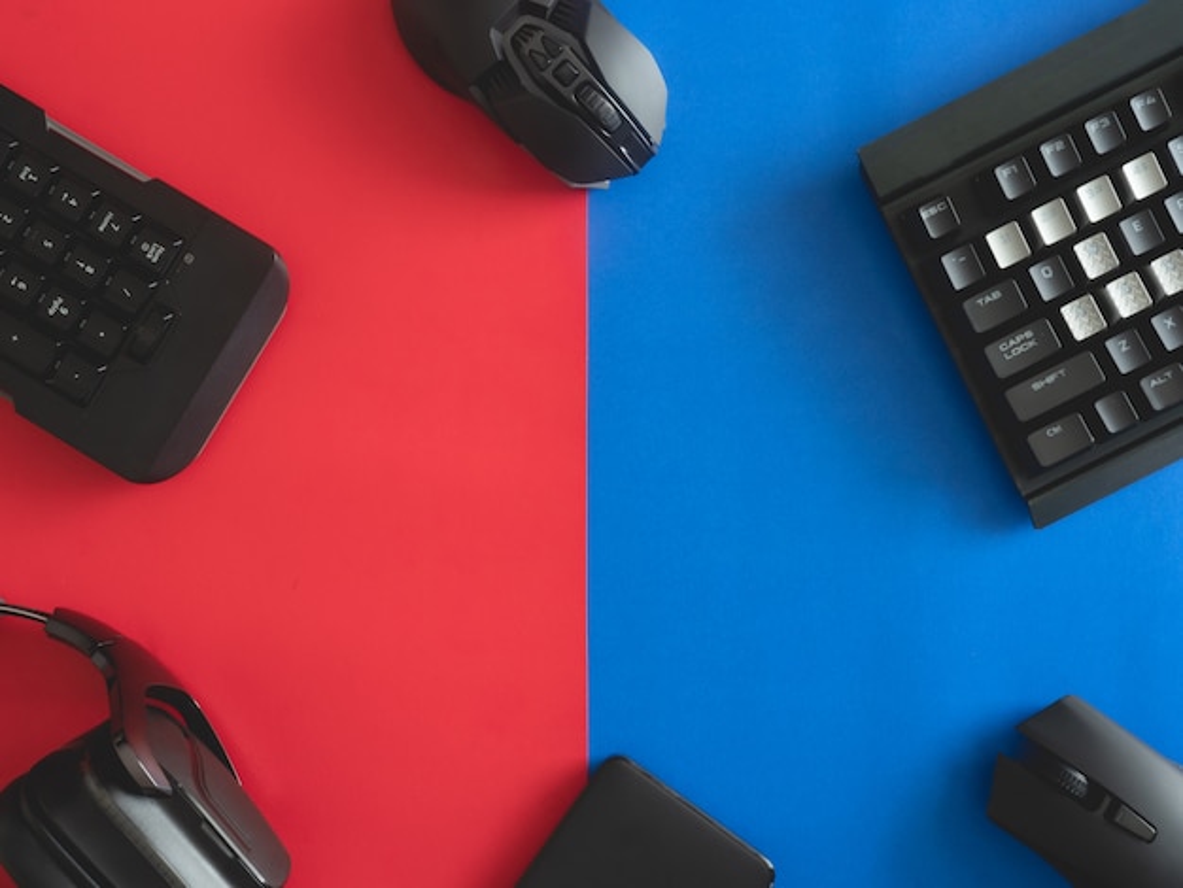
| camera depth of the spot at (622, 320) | 747 millimetres |
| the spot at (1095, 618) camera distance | 739 millimetres |
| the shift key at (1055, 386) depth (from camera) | 696 millimetres |
